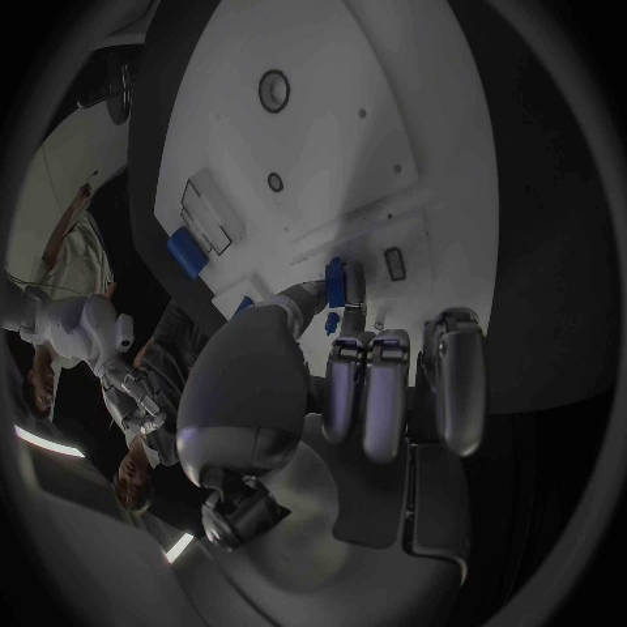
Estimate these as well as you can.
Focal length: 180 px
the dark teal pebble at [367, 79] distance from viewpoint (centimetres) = can't see any dark teal pebble
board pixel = [431, 145]
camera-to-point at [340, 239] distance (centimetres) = 13
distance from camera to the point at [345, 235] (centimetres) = 13
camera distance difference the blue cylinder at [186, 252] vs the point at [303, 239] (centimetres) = 5
